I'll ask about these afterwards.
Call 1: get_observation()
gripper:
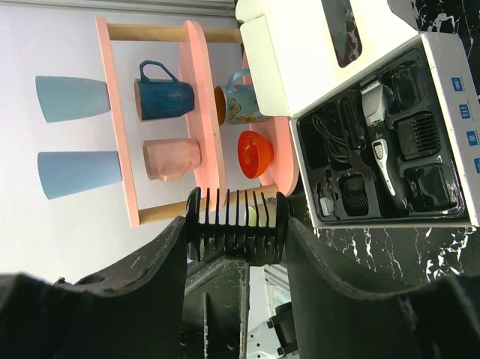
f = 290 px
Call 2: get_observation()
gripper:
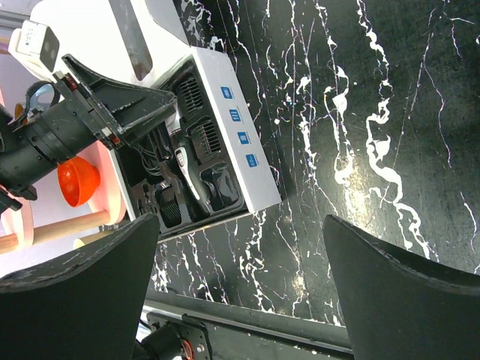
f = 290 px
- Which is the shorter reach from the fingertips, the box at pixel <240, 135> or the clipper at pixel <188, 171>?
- Comparing distances from the fingertips to the box at pixel <240, 135> and to the clipper at pixel <188, 171>, the shorter one belongs to the box.
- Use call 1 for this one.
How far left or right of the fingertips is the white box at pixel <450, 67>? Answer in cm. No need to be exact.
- The lateral offset of the white box at pixel <450, 67> from the gripper fingertips is 22 centimeters right.
